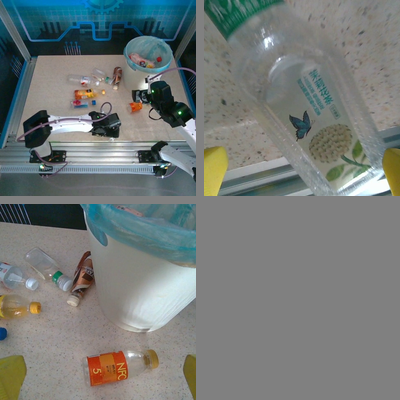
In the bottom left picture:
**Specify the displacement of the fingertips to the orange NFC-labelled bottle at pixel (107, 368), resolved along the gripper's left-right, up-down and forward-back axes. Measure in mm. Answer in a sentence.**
To land the fingertips on the orange NFC-labelled bottle at pixel (107, 368), translate the gripper 9 millimetres to the right, 174 millimetres down and 151 millimetres forward.

